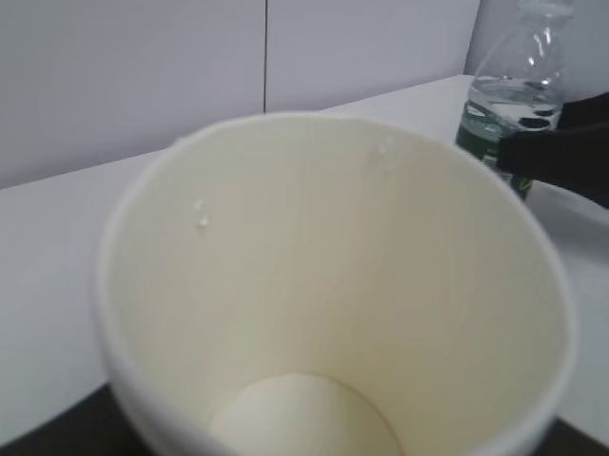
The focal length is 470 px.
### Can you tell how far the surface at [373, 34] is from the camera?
52.7 cm

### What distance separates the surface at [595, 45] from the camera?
60.5 cm

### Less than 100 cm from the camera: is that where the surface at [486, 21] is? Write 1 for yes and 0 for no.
1

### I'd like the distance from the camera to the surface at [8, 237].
28.2 cm

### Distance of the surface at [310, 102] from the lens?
51.2 cm

